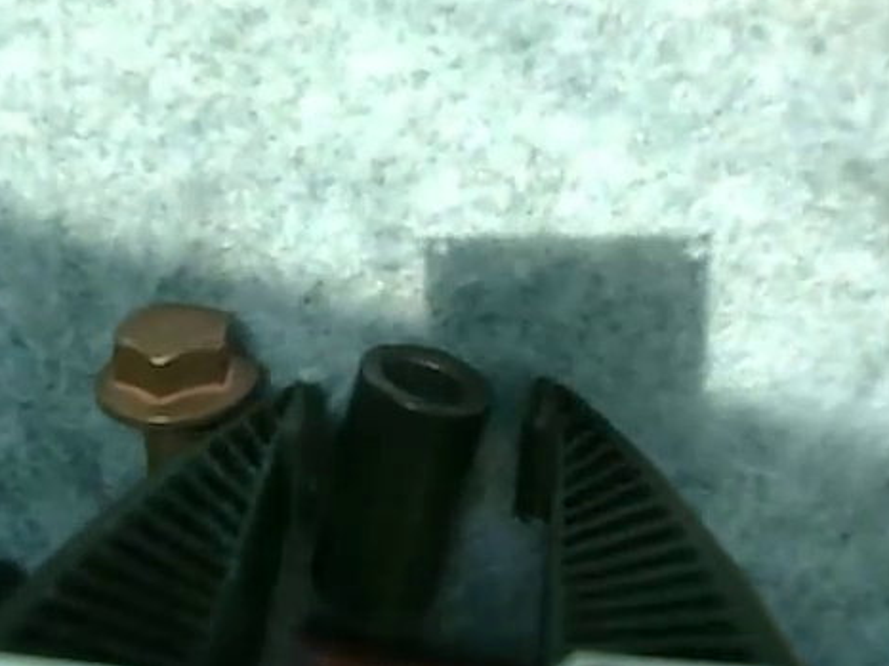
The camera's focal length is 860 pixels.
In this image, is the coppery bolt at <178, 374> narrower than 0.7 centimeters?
No.
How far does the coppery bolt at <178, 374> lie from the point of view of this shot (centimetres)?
11
